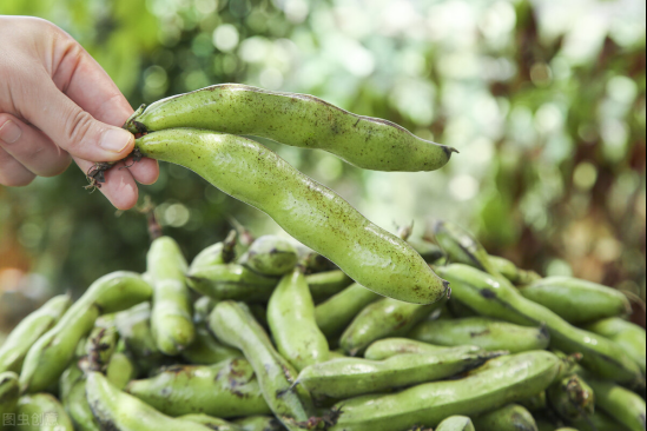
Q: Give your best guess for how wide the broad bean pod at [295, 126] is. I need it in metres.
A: 0.022 m
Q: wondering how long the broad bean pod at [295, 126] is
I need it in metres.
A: 0.140 m
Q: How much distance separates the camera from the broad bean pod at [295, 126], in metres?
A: 0.310 m
